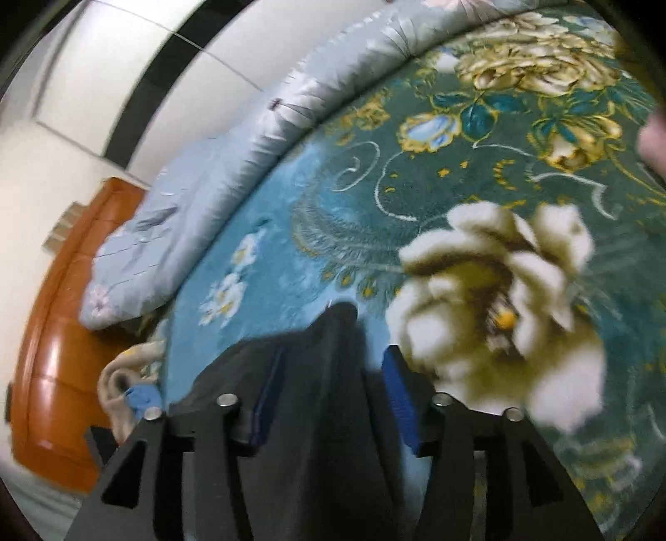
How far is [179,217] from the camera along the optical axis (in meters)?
0.695

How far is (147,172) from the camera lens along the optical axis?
4.584ft

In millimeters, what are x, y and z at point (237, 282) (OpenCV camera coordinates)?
(-147, -4, 380)

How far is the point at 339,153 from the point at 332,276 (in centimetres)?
19.0

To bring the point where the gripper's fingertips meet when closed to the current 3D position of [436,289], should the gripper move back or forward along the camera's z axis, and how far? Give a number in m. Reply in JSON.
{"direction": "forward", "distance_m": 0.027}

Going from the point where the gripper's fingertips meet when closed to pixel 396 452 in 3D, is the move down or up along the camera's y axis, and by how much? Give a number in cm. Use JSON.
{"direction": "down", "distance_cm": 6.5}

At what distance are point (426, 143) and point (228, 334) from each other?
34.6cm

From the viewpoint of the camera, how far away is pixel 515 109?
14.6cm

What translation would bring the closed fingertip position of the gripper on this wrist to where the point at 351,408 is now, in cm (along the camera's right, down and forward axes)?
(1.1, 4.1, 1.9)

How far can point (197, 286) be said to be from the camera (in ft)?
1.755

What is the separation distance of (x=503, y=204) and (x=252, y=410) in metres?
0.186

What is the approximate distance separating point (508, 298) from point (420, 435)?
10.1cm

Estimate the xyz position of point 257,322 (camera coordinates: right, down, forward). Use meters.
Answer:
(-0.090, 0.045, 0.295)

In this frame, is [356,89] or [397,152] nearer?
[397,152]

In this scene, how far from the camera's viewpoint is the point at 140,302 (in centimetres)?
64.9

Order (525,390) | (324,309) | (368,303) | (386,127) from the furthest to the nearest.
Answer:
(386,127) > (324,309) > (368,303) > (525,390)

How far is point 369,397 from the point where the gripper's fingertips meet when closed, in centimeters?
5.0

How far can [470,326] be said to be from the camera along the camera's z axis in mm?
132

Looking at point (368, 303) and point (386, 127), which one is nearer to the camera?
point (368, 303)

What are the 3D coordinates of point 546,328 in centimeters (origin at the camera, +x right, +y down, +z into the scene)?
(11.4, 2.3, 9.9)

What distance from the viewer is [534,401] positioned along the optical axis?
3.51 inches

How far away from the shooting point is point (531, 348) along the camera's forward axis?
10.2 cm

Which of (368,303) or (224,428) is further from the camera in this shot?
(368,303)

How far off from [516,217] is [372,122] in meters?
0.250

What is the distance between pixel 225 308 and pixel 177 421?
332 mm

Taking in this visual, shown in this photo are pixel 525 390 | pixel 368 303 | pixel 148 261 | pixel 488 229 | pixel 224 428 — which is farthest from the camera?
pixel 148 261

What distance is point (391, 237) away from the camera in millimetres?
201
